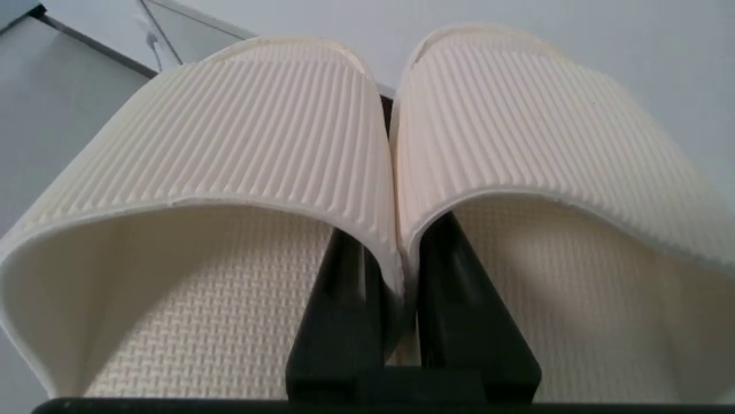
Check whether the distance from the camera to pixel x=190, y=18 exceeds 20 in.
yes
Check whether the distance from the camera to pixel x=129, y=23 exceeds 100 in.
no
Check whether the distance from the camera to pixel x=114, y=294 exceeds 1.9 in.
yes
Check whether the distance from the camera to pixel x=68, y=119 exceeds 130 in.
no
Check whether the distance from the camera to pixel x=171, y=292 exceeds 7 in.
no
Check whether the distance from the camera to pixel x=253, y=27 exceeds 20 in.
yes
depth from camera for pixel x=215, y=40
roughly 40.3 in
